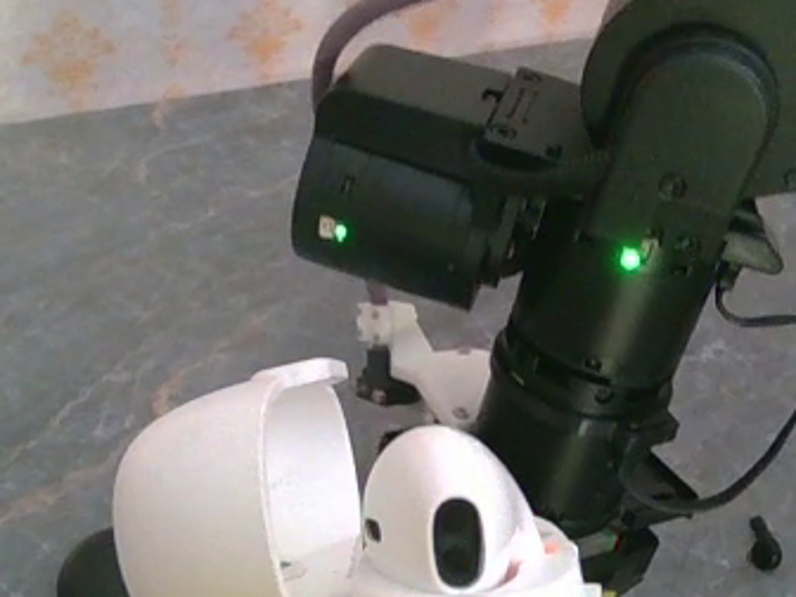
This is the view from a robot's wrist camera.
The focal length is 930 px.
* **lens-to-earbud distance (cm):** 7
